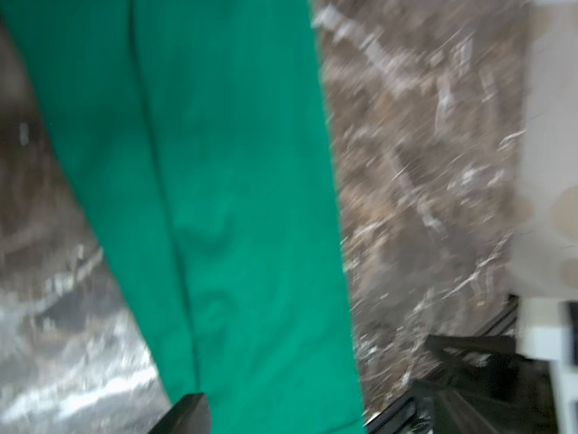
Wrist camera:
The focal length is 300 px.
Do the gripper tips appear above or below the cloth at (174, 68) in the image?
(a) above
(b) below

(b)

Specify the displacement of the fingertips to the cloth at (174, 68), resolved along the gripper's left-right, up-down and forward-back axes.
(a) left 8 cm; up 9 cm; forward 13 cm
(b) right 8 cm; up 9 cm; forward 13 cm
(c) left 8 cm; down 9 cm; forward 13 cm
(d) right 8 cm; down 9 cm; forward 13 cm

(a)

